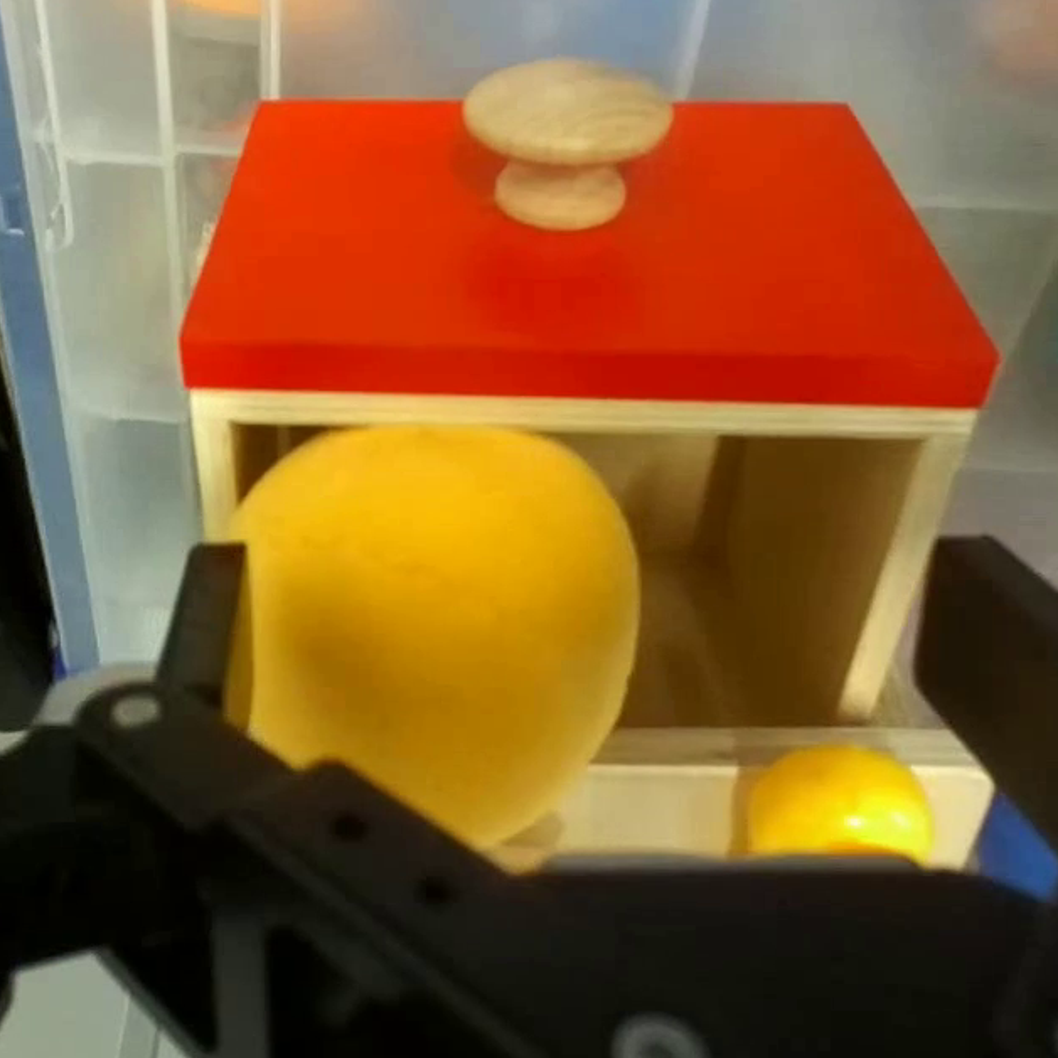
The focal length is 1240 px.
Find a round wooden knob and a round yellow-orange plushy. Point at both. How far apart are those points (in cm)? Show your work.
Round wooden knob: at (570, 115), depth: about 18.9 cm
Round yellow-orange plushy: at (443, 582), depth: about 17.4 cm
Offset in the image plane: about 7.3 cm
Depth offset = 18.9 - 17.4 = 1.5 cm
Straight-line distance = sqrt(offset in the image plane^2 + depth offset^2) = sqrt(7.3^2 + 1.5^2) = 7.5 cm
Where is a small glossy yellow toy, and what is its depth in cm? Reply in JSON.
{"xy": [839, 797], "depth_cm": 19.0}
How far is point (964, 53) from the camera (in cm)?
24.5
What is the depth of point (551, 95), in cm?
19.3
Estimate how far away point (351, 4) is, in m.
0.25
